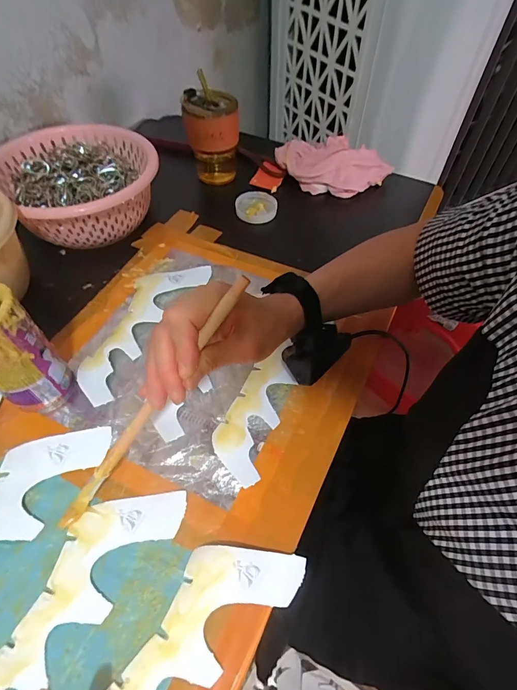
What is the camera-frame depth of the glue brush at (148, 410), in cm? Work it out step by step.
Edge pixels: (245, 277), (62, 527)
Physical size parallel to the image plane ≈ 24.0 cm
Apparent size = √((245 - 62)² + (527 - 277)²) = 310 px
Focal length ≈ 350 px
Distance from the camera = focal length · physical size / apparent size = 350 · 24.0 / 310 = 27.1 cm
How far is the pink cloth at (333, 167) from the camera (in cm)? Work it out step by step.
Edge pixels: (287, 173), (390, 165)
Physical size parallel to the image plane ≈ 17.0 cm
Apparent size = √((390 - 287)² + (173 - 165)²) = 103 px
Distance from the camera = focal length · physical size / apparent size = 350 · 17.0 / 103 = 57.8 cm
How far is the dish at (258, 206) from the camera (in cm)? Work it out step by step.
Edge pixels: (234, 207), (277, 207)
Physical size parallel to the image plane ≈ 6.9 cm
Apparent size = 277 - 234 = 43 px
Distance from the camera = focal length · physical size / apparent size = 350 · 6.9 / 43 = 56.2 cm
